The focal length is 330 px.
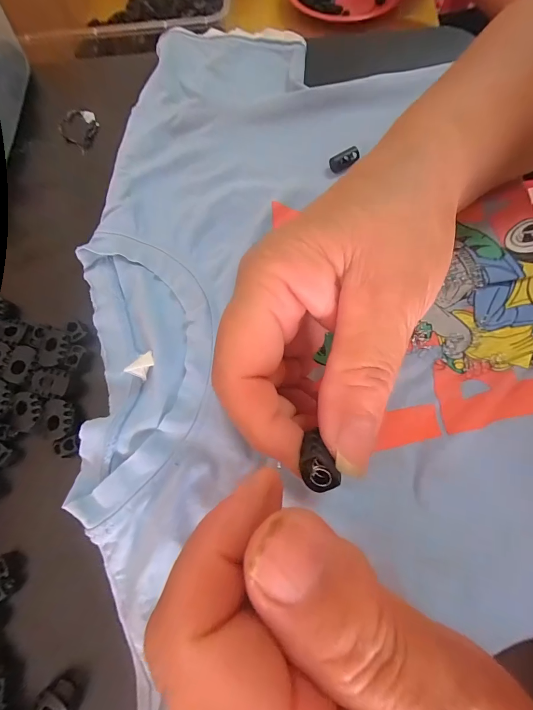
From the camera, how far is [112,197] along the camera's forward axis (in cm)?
21.6

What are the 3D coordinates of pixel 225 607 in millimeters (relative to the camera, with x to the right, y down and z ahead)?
(-8, 50, 67)

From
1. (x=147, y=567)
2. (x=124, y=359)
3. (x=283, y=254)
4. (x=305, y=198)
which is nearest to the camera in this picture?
(x=283, y=254)

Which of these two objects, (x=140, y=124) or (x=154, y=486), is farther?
(x=140, y=124)

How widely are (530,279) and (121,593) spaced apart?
27.0 centimetres

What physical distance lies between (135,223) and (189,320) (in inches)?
3.02

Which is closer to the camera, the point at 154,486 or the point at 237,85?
the point at 154,486

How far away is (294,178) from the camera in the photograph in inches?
8.75

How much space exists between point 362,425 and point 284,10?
2.503 ft

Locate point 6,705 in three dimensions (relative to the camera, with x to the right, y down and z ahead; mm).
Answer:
(-115, 155, 148)

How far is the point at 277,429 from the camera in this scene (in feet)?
0.34

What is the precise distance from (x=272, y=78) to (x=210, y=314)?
188 mm

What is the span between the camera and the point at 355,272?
0.10m

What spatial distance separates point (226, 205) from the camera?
219mm

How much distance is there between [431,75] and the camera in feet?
0.76

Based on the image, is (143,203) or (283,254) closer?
(283,254)

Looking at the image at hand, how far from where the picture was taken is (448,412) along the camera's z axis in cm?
17.1

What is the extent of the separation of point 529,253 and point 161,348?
221 mm

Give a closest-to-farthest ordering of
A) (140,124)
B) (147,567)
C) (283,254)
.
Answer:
(283,254) → (147,567) → (140,124)

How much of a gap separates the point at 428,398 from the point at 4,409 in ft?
0.76

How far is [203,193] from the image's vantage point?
225 millimetres

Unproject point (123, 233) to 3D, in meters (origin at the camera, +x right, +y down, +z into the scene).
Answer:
(-0.090, -0.077, 0.211)

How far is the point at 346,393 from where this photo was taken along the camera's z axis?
4.04 inches
